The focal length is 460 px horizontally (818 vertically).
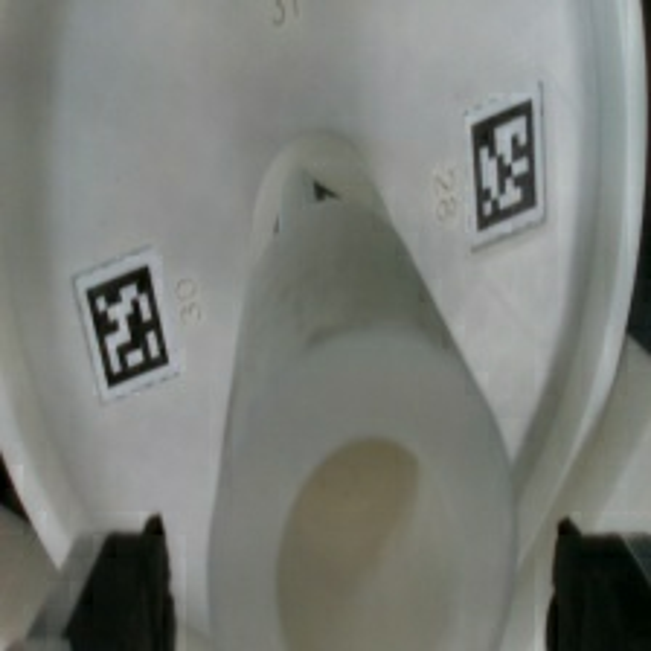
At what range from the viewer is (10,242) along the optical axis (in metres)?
0.131

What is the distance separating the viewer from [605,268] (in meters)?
0.150

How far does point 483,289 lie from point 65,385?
137 millimetres

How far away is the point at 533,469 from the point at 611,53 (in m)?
0.083

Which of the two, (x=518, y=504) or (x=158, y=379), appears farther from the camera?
(x=518, y=504)

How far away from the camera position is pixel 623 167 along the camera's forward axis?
141 mm

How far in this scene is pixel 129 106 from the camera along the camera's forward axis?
13.3 cm

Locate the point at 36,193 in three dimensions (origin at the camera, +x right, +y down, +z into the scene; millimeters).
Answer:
(-85, -21, 134)

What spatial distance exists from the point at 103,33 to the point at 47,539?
0.289ft

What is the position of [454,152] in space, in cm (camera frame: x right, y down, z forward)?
(4.0, -3.0, 14.6)

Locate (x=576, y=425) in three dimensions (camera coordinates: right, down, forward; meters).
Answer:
(0.086, 0.021, 0.160)

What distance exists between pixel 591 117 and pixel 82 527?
18.0 centimetres

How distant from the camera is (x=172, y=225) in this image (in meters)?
0.141

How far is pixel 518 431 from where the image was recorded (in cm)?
16.8

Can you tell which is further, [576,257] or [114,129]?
[576,257]

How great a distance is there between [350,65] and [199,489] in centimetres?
9.4

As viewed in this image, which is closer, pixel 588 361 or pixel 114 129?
pixel 114 129

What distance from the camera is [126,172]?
0.137 metres

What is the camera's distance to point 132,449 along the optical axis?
0.154 m

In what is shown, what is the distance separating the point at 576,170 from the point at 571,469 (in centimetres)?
5.8

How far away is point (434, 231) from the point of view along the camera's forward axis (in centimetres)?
15.0
